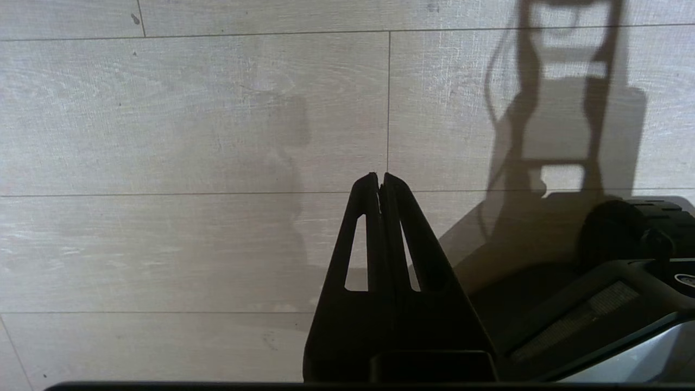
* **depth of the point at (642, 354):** 10.0 in
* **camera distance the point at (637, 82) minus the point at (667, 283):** 5.3 in
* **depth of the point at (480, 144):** 17.5 in
